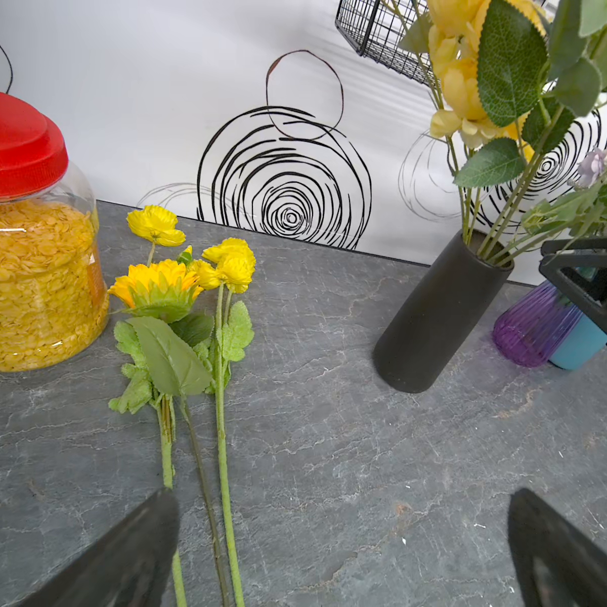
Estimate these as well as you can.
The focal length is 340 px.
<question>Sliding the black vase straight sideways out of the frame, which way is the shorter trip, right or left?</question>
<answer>Right.</answer>
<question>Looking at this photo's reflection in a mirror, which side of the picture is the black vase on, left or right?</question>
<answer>Left.</answer>
